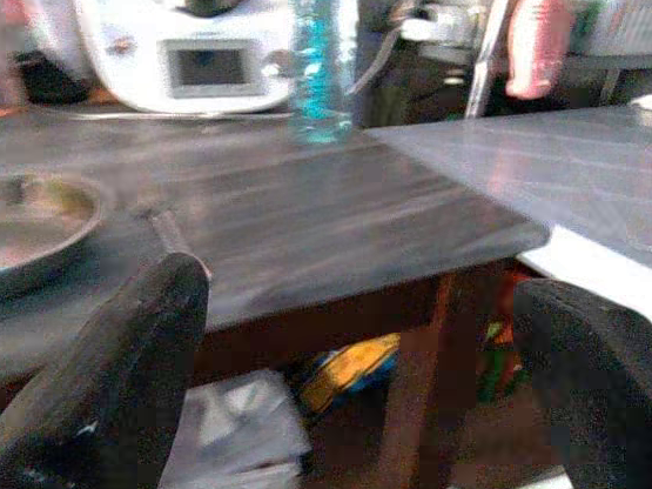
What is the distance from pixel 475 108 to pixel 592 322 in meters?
0.693

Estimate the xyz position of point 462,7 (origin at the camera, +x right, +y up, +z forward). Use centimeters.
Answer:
(21.2, 36.8, 73.7)

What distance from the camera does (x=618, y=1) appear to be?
0.726 metres

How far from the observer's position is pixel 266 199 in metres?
0.403

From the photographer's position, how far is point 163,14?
608mm

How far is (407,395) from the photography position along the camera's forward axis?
0.475 m

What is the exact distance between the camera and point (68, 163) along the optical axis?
0.468 meters

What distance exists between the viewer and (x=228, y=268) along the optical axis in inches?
11.91

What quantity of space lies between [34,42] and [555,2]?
71.2 centimetres

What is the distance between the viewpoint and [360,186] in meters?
0.434

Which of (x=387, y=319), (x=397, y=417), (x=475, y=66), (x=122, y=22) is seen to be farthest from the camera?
(x=475, y=66)

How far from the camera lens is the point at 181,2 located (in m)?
0.606

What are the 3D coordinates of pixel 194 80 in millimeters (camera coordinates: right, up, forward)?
(-166, 207, 600)

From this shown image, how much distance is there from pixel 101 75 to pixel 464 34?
520 mm

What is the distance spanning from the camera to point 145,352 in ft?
0.226

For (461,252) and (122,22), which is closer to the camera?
(461,252)

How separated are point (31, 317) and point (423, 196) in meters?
0.306

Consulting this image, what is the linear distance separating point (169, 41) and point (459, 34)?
0.430m

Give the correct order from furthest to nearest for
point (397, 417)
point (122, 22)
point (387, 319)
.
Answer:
point (122, 22) → point (397, 417) → point (387, 319)

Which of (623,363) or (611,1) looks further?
(611,1)

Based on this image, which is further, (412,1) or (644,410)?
(412,1)

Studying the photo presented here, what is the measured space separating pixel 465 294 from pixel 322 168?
0.190 m

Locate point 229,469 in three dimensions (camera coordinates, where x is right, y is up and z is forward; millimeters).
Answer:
(-140, -327, 675)
